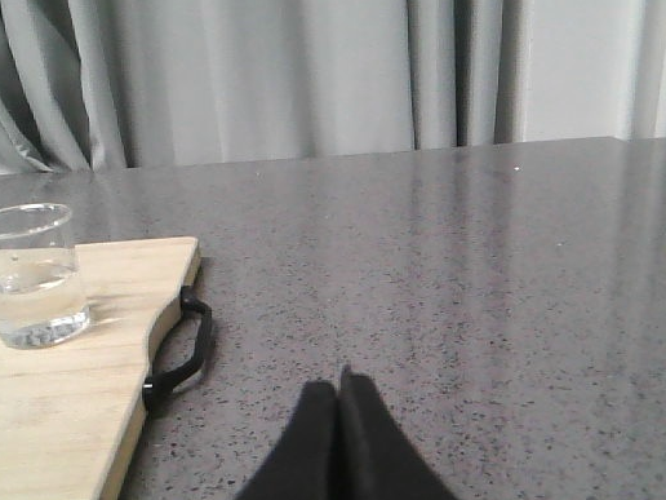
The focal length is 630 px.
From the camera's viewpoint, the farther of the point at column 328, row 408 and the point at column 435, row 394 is the point at column 435, row 394.
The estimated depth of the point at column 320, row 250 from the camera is 47.0 cm.
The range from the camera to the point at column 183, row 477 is 24.8 cm.
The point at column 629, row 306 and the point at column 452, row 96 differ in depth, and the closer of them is the point at column 629, row 306.
